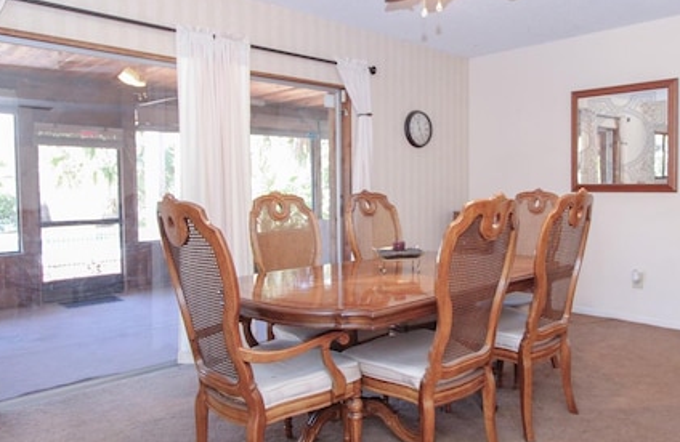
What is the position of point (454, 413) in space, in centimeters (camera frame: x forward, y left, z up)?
(284, -57, -97)

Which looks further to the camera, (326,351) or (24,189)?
(24,189)

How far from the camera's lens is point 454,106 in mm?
5721

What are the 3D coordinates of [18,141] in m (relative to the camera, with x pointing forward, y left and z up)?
(3.16, 1.77, 0.44)

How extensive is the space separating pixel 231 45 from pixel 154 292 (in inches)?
68.1

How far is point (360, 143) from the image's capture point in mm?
4728

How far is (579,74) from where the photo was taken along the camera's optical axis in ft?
16.4

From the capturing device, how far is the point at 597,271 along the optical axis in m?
5.00

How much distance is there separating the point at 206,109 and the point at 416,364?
227 cm

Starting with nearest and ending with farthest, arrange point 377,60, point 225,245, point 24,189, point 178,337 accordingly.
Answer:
point 225,245 → point 24,189 → point 178,337 → point 377,60

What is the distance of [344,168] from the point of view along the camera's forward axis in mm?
4788

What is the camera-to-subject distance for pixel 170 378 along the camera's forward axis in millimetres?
3510

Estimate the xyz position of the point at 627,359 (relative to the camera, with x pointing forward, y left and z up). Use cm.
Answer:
(369, -188, -91)

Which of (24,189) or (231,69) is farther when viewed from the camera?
(231,69)

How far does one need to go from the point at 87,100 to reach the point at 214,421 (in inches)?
79.8

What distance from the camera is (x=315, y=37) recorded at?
445 cm

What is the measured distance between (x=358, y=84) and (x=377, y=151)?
0.61m

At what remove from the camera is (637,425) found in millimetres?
2678

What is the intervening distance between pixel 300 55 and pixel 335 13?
422mm

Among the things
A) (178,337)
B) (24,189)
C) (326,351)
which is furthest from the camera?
(178,337)

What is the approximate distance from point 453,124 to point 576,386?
10.4ft

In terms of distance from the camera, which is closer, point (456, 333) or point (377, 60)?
point (456, 333)

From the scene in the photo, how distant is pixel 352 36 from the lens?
473 cm
